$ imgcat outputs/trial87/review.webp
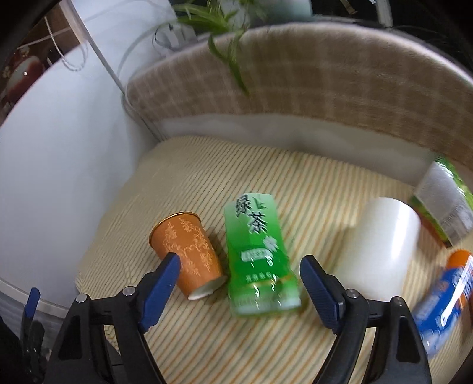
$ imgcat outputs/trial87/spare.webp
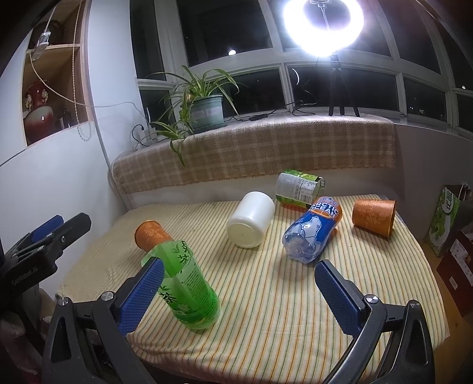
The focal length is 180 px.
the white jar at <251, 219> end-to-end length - 11.6 cm
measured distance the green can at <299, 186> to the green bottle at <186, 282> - 29.8 cm
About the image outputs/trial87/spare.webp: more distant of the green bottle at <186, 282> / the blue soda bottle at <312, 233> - The blue soda bottle
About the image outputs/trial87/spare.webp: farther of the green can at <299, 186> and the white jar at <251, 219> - The green can
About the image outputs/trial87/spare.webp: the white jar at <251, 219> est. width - 6.9 cm
